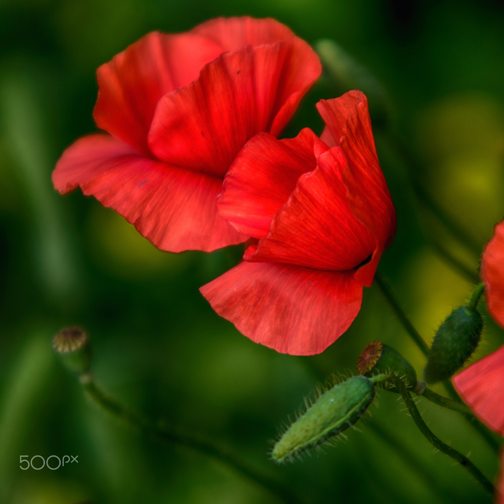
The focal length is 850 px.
- how wide would u say the red poppy flower at column 185, row 124 is
- 0.047 meters
- I'd like to know the distance between the veined petal at column 147, row 193 and the red petal at column 361, row 171.
- 0.040 meters
- What is the depth value of the red petal at column 361, row 171?
- 0.140 meters
- please estimate depth for the curved stem at column 431, row 434
- 0.147 meters
